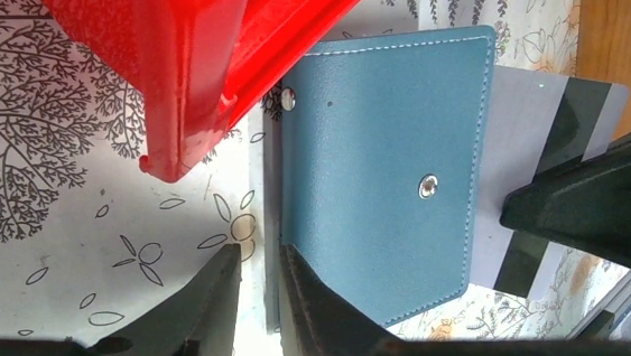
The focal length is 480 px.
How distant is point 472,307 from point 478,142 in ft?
0.483

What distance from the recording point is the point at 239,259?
0.142 metres

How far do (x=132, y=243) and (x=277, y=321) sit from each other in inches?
2.69

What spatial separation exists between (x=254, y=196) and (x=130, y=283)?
4.6 centimetres

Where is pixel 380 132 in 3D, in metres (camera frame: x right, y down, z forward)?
(0.020, -0.014, 0.152)

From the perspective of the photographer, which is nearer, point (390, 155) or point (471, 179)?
point (390, 155)

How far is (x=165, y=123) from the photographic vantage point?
6.3cm

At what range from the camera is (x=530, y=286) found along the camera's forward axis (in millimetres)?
193

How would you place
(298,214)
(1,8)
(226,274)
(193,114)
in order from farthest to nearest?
(298,214), (226,274), (1,8), (193,114)

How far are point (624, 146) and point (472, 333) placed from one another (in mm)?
165

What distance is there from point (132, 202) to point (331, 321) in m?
0.065

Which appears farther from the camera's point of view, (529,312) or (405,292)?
(529,312)

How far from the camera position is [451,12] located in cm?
19.8

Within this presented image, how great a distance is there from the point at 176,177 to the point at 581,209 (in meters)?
0.146

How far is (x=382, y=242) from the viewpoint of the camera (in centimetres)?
16.5

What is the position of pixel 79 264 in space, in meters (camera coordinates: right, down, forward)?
(-0.059, 0.022, 0.115)

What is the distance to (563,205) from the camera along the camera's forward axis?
177mm

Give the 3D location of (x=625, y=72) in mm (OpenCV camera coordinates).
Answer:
(169, -58, 283)

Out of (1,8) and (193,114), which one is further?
(1,8)

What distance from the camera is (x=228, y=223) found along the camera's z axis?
14.5cm

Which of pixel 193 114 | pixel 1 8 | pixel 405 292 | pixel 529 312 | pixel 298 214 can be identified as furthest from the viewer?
pixel 529 312

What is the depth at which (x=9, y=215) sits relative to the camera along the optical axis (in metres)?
0.100

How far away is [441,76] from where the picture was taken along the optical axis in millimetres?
159
